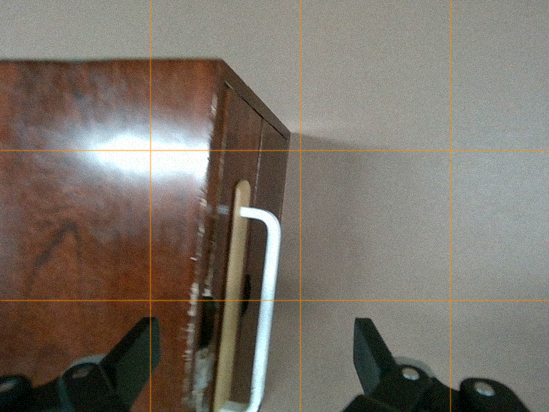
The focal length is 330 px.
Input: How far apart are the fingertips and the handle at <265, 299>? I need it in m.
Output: approx. 0.082 m
